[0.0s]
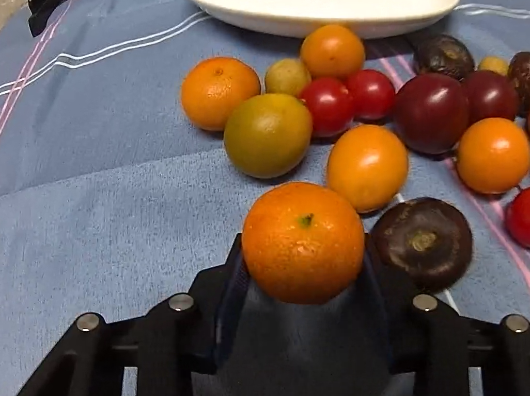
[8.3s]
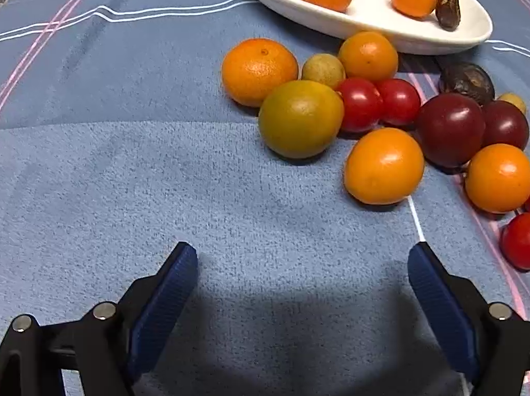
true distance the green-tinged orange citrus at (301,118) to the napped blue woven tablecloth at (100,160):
108 millimetres
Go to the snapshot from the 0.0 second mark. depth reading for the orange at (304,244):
94 millimetres
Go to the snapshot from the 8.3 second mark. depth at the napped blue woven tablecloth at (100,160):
144 millimetres
